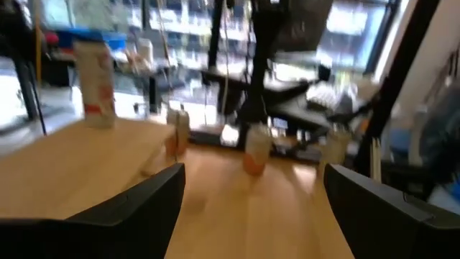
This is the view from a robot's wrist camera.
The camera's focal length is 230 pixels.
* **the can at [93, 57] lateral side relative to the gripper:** left
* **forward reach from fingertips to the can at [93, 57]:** 12 in
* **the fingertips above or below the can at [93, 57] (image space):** below
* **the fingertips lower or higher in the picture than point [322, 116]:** lower
